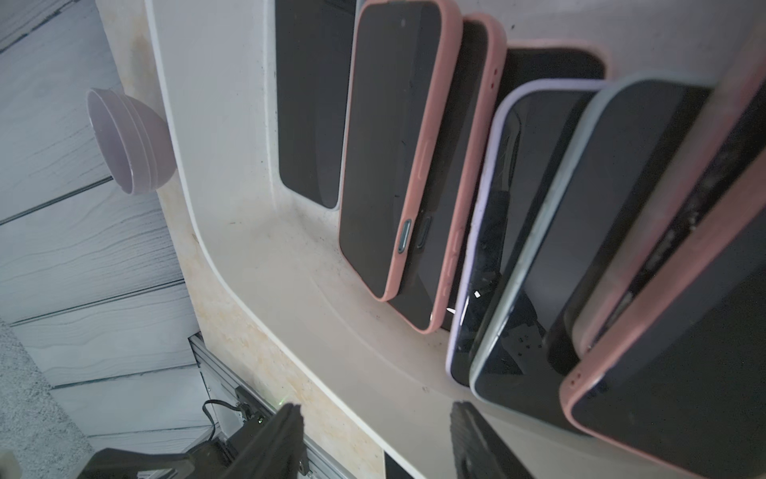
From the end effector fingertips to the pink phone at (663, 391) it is 11.2 cm.
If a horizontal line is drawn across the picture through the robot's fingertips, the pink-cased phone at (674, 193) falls above it.
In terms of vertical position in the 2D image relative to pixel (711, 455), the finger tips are further up.
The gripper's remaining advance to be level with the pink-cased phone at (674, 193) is 2.4 cm.
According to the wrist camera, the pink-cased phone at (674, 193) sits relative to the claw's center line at 6.5 cm up.
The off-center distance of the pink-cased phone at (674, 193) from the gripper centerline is 9.6 cm right.
